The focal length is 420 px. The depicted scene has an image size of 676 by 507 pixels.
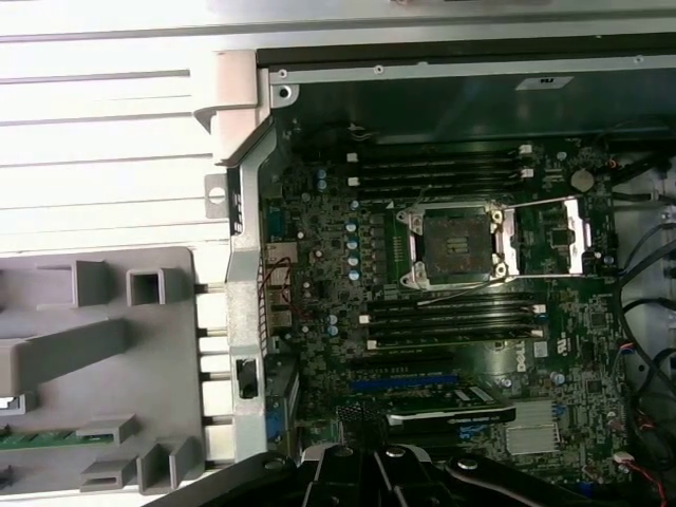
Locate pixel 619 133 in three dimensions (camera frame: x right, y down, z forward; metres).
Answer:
(0.251, -0.110, 0.367)

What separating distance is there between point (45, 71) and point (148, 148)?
0.120 m

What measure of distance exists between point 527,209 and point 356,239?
0.153 meters

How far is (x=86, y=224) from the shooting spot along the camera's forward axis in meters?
0.379

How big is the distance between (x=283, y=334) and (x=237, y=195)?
0.524 ft

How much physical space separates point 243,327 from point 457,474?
13.6 cm

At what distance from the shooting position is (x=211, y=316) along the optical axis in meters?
0.379

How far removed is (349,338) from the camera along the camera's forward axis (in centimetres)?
36.0

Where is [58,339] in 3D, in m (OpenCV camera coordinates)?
(-0.186, 0.055, 0.278)

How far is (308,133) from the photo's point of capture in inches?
12.74

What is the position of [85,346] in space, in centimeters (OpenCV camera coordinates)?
(-18.7, 6.7, 31.0)

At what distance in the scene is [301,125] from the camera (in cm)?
30.1

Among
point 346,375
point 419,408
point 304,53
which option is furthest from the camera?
point 346,375

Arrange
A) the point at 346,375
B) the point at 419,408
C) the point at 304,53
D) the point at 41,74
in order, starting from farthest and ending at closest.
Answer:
the point at 41,74, the point at 346,375, the point at 419,408, the point at 304,53

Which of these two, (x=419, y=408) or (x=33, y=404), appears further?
(x=33, y=404)

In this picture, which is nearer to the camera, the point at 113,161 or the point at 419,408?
the point at 419,408

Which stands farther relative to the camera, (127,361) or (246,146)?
(127,361)

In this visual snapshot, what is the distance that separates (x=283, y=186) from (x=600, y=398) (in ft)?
1.093

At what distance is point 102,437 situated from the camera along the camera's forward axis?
345 mm

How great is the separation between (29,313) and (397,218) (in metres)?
0.337

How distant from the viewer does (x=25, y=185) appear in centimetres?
37.9

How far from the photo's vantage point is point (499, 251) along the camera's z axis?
35.9 cm

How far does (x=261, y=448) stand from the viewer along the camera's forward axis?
0.209 m
